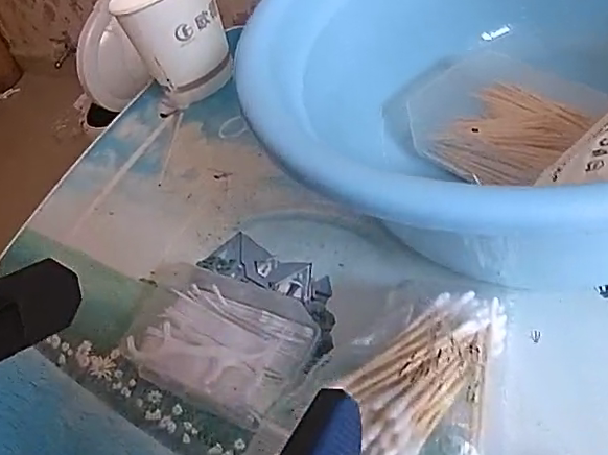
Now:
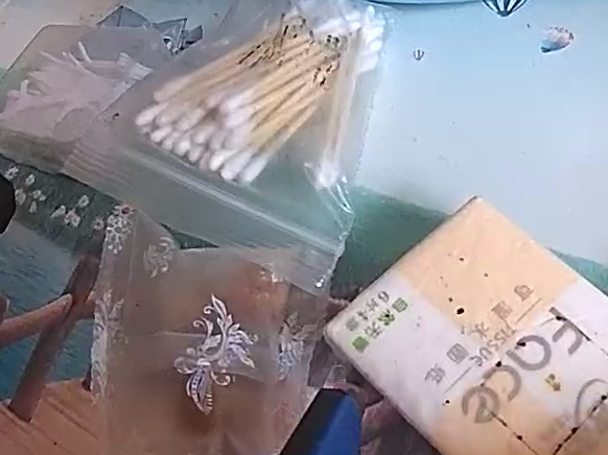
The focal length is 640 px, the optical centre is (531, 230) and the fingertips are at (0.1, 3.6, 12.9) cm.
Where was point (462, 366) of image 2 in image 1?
out of view
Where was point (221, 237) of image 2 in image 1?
out of view
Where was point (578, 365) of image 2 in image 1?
out of view
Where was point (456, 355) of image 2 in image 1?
out of view
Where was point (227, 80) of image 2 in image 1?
[390, 386]
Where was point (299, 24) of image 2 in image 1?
[443, 334]
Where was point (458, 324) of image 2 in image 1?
out of view
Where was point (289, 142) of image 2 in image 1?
[438, 429]
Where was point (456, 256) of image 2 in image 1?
out of view
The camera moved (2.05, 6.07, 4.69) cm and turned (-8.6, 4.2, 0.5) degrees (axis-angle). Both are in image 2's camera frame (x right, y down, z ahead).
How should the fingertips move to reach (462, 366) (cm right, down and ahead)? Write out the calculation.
In image 1: out of view, so can't triangulate
Depth by eye ≈ 12.2 cm
Right of the camera = (x - centre x) · depth / focal length = (462 - 531) · 12.2 / 640 = -1.3 cm
Down from the camera = (y - centre y) · depth / focal length = (366 - 230) · 12.2 / 640 = 2.6 cm
From the fingertips = (right, down, depth) - fingertips = (-1.3, 2.6, 12.2) - (0.1, 3.6, 12.9) = (-1.4, -1.0, -0.7) cm
Between the fingers? maybe
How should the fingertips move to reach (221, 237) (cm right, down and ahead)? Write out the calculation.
In image 1: out of view, so can't triangulate
Depth by eye ≈ 14.0 cm
Right of the camera ≈ -7.4 cm
Down from the camera ≈ 0.2 cm
From the fingertips = (right, down, depth) - fingertips = (-7.4, 0.2, 14.0) - (0.1, 3.6, 12.9) = (-7.5, -3.4, 1.1) cm
Between the fingers? no
